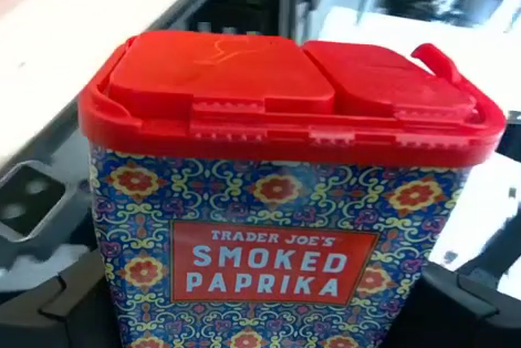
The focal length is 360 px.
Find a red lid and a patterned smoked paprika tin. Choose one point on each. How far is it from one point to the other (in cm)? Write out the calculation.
Red lid: pixel (193, 94), depth ≈ 4.8 cm
Patterned smoked paprika tin: pixel (285, 153), depth ≈ 4.9 cm
Gap across the image ≈ 1.5 cm
Depth gap = 4.9 − 4.8 = 0.1 cm
Straight-line distance = √(gap across the image² + depth gap²) = √(1.5² + 0.1²) = 1.5 cm
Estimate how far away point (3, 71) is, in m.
0.202
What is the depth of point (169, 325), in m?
0.073
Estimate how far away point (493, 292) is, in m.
0.068
